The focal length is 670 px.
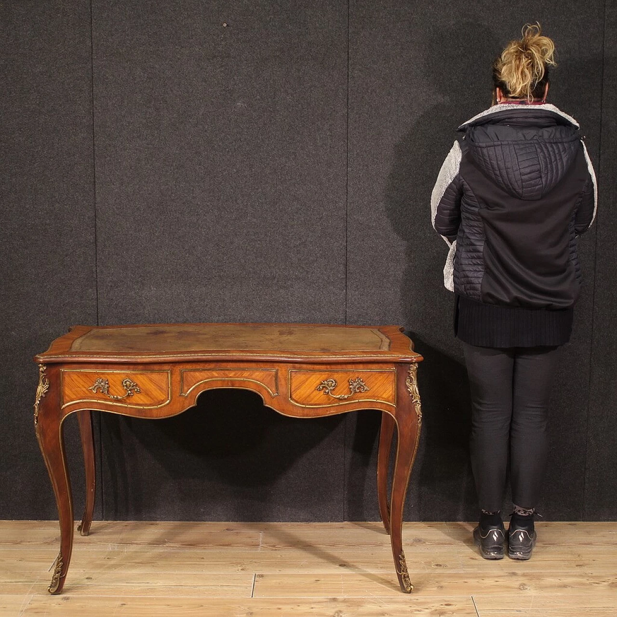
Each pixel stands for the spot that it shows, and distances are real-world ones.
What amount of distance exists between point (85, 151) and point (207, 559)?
1572mm

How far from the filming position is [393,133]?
2559 millimetres

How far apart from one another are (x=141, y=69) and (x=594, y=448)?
2297 millimetres

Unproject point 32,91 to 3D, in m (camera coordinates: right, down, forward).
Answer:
(-1.03, -0.81, 2.53)

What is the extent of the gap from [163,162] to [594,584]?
213 cm

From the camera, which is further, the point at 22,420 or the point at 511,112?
the point at 22,420

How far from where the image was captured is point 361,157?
101 inches

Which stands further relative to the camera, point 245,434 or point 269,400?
point 245,434

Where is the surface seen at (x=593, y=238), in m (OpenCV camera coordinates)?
(1.10, -0.27, 2.60)

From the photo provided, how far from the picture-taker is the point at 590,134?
2.56m

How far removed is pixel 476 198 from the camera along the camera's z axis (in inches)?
85.7

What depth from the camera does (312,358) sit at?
2055 mm

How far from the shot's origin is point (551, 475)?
2709 mm

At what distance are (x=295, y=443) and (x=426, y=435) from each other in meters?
0.52

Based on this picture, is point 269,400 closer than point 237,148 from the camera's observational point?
Yes

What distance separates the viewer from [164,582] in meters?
2.24

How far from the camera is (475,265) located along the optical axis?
222 cm

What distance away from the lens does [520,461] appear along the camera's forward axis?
7.72 ft

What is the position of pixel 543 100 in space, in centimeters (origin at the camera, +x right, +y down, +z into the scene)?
(76, -68, 219)

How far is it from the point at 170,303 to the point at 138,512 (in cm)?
85

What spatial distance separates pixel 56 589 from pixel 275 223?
4.81 feet
